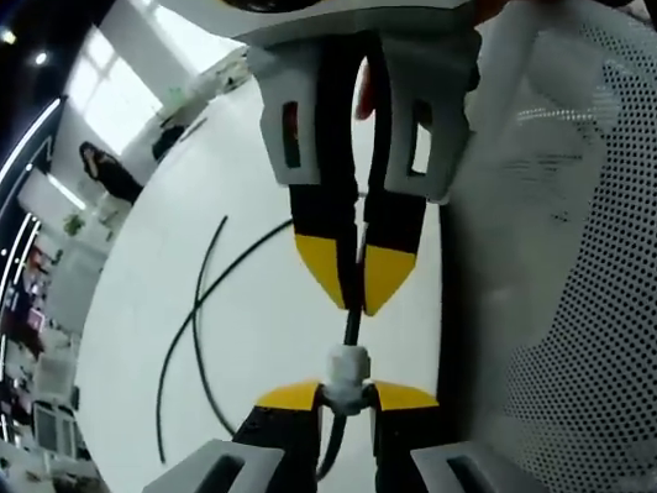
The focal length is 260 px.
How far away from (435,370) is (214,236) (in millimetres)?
385

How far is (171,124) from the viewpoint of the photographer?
2260mm

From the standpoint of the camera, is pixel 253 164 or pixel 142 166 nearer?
pixel 253 164

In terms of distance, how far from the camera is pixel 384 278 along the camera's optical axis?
106 mm

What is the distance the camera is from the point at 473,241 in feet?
0.742

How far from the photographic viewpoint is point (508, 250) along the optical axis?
20.4 centimetres

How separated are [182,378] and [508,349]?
0.392 m

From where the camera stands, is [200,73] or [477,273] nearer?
[477,273]

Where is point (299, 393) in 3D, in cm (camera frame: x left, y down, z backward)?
(1.2, 5.7, -9.1)

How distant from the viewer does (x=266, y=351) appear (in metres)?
0.260

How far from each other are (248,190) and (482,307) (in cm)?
40.0

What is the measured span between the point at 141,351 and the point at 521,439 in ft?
1.857

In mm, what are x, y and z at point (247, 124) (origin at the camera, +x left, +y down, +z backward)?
(234, -352, -667)

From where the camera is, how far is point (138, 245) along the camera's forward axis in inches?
24.42

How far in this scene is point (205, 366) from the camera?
0.286m

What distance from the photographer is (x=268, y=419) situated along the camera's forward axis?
0.071 meters

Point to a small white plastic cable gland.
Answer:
(347, 370)

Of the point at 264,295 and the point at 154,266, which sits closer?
the point at 264,295
